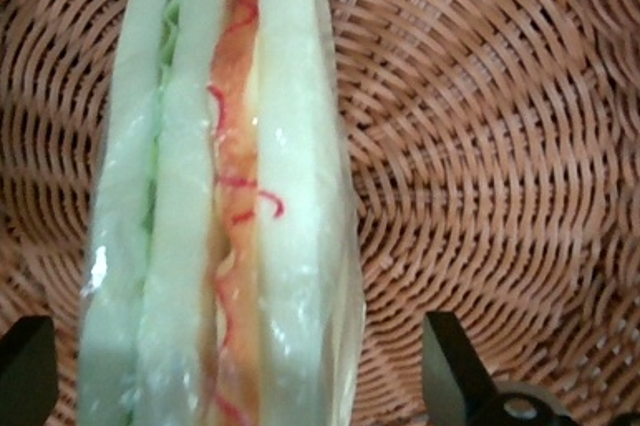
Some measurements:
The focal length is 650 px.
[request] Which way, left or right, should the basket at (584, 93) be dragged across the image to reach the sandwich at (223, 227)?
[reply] left
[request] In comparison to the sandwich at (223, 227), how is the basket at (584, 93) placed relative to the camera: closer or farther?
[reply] farther
